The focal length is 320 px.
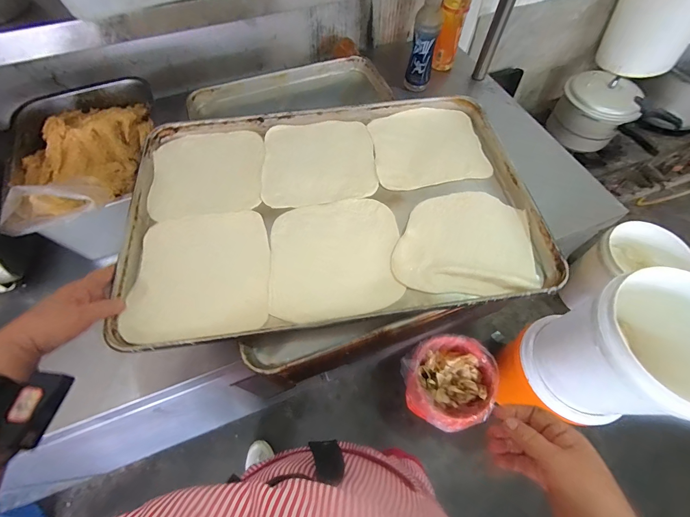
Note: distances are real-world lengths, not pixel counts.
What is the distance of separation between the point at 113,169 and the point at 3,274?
0.854ft

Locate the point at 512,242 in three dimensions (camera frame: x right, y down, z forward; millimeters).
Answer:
(248, -24, 468)

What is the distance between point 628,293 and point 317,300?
3.134ft

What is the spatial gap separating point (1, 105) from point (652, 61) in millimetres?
2051

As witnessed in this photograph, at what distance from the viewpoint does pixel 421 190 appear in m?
0.511

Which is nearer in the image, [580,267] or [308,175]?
[308,175]

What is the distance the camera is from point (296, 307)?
0.430 meters

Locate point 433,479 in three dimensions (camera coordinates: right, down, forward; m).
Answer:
(0.310, 0.771, 1.104)

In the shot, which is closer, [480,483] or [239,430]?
[480,483]

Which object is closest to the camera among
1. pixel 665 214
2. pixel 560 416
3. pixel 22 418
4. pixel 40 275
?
pixel 22 418

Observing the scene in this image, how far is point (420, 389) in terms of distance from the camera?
1.004 meters

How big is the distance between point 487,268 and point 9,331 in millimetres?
564

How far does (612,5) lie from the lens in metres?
1.197

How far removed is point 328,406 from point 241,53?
123.8 centimetres

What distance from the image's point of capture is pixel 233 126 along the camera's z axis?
57.6 cm

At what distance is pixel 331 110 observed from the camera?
1.924ft

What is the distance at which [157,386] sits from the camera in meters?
0.543

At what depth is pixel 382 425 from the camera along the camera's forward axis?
1230mm

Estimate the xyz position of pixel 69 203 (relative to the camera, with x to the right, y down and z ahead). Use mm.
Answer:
(-448, -89, 515)

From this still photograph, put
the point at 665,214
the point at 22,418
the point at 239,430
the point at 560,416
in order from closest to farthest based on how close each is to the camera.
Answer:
the point at 22,418
the point at 560,416
the point at 239,430
the point at 665,214

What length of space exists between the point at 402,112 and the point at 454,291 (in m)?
0.367

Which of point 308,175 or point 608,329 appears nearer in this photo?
point 308,175

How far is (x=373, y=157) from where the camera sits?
1.811 feet
